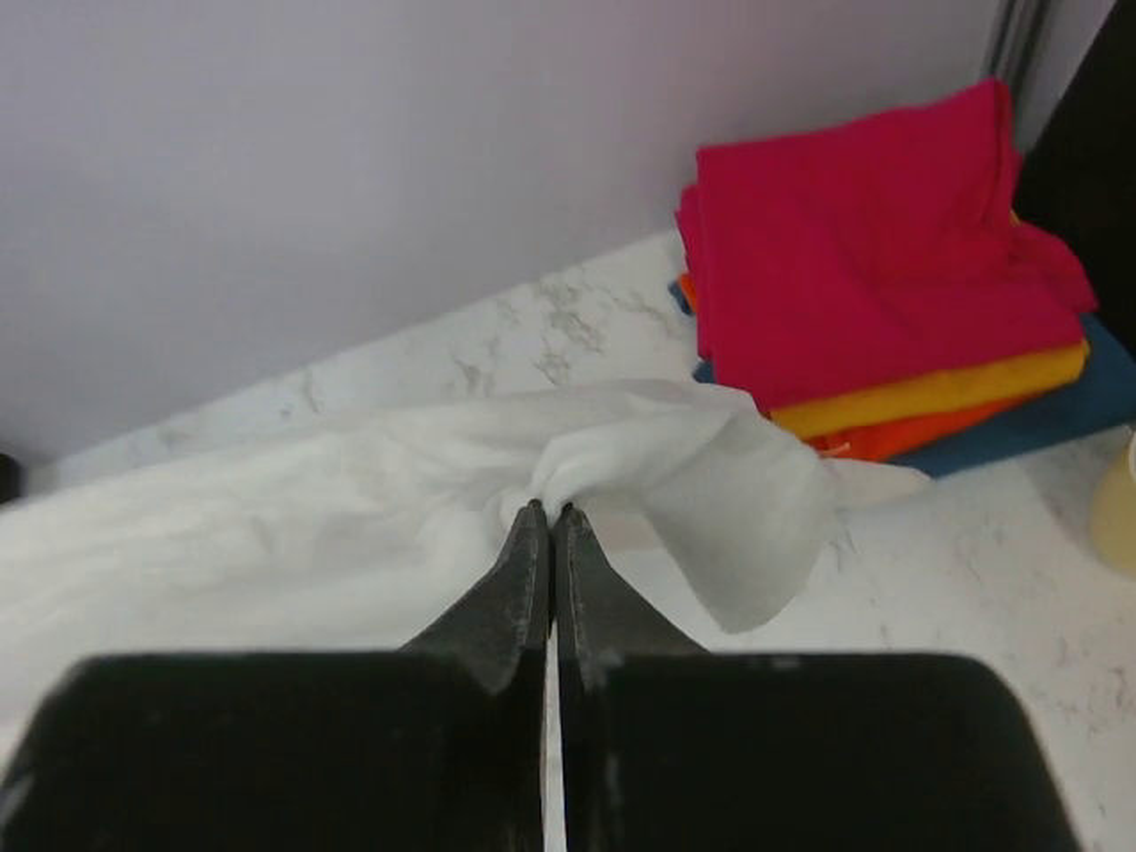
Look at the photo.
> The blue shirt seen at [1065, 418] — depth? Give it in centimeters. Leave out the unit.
45.1
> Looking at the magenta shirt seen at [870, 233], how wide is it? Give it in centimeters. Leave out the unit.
20.3
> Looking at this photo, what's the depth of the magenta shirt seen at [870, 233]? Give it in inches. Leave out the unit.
18.1
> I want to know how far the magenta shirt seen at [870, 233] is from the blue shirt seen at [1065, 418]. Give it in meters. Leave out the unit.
0.176
